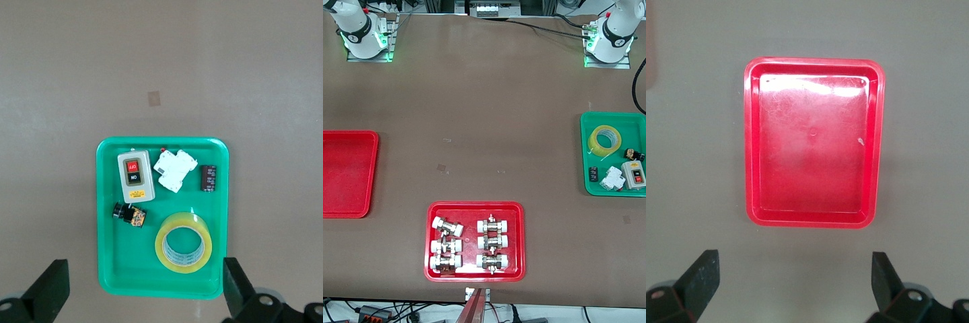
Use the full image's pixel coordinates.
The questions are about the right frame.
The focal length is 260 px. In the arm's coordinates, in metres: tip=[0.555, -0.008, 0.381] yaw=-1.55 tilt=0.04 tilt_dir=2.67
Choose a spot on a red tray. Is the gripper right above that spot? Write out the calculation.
Red tray: at (752, 134)
Spot straight below the gripper: (811, 163)
Offset right in the picture ≈ -0.116 m
Offset up in the picture ≈ 0.061 m
Picture right, in the arm's axes = (cos(yaw), sin(yaw)) = (cos(-1.55), sin(-1.55)) = (0.021, -1.000)
Picture up, in the arm's axes = (-sin(yaw), cos(yaw)) = (1.000, 0.021)
Move = offset right * picture right + offset up * picture up = -0.116 * (0.021, -1.000) + 0.061 * (1.000, 0.021) = (0.059, 0.117) m
Target = tip + move = (0.555, -0.008) + (0.059, 0.117) = (0.614, 0.109) m
Distance to move = sqrt(0.059^2 + 0.117^2) = 0.131 m
Lined up (within 0.02 m)? 0.131 >= 0.02, so no
